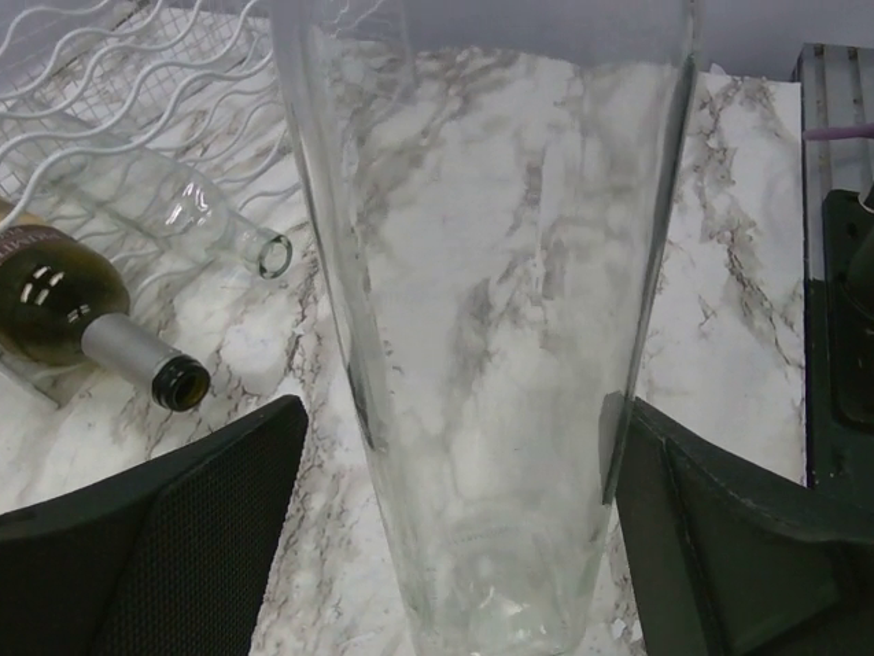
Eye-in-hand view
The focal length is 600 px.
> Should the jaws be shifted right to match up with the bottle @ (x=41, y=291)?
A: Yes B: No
B
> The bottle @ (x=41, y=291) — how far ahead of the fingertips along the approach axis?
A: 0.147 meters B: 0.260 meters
A
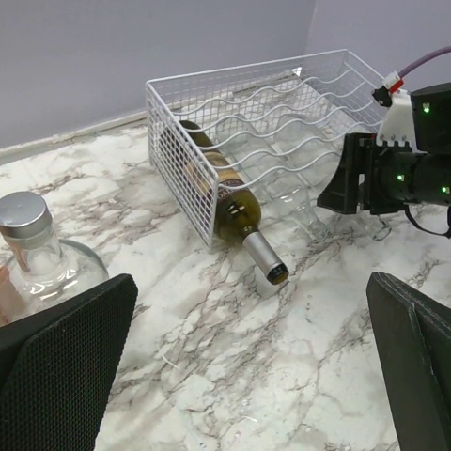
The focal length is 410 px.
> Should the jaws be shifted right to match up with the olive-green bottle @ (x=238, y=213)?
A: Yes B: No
B
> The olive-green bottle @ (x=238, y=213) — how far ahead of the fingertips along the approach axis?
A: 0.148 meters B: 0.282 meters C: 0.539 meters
B
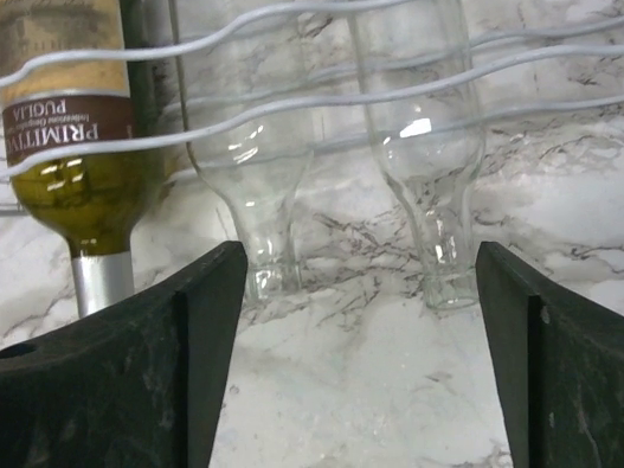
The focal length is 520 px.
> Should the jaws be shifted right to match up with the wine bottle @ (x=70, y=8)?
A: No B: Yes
A
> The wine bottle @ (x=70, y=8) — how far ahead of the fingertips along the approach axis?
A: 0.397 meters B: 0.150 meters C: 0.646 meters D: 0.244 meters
B
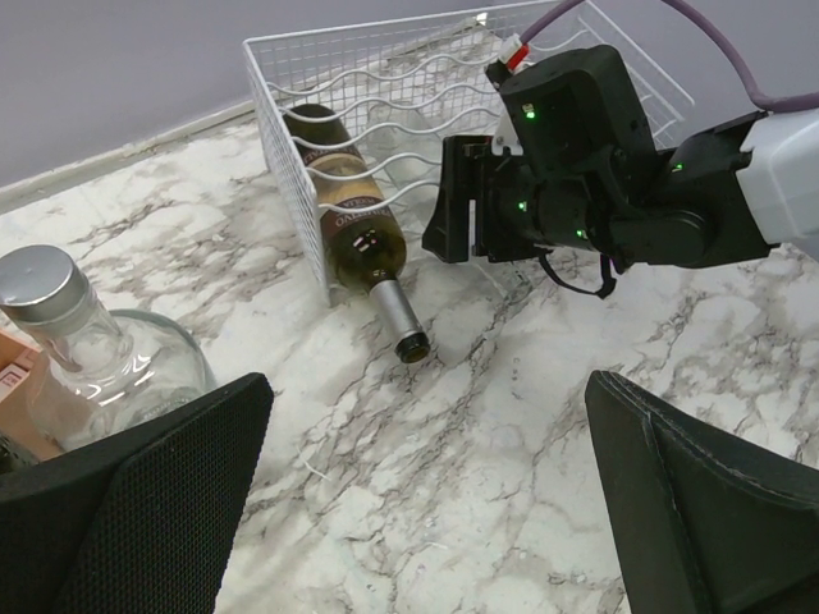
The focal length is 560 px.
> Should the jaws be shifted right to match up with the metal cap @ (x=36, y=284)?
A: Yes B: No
B
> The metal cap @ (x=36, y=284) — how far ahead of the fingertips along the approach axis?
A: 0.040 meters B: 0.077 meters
B
